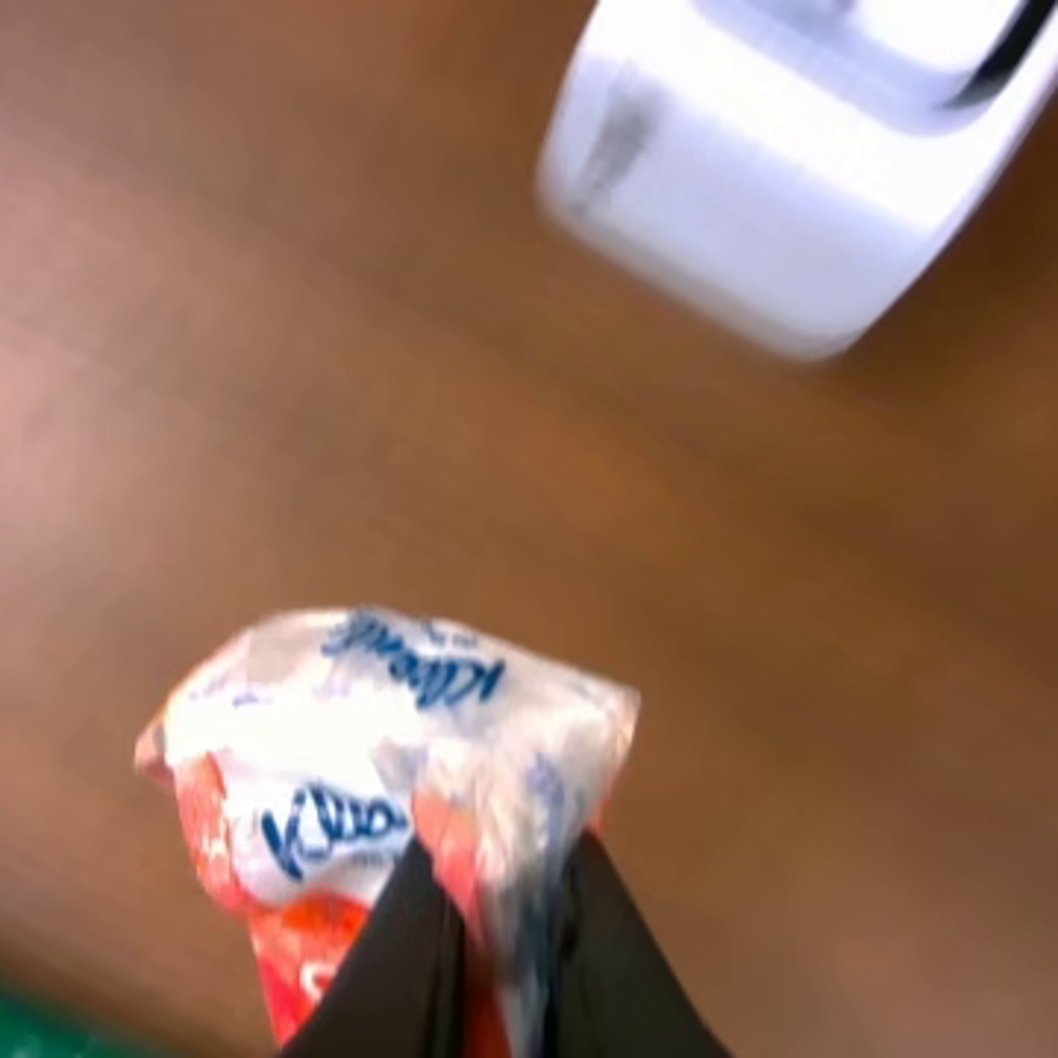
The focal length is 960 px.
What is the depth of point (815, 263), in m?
0.21
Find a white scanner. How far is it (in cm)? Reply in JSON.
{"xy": [789, 133], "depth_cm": 19.6}
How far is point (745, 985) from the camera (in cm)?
21.7
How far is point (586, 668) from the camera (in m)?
0.23
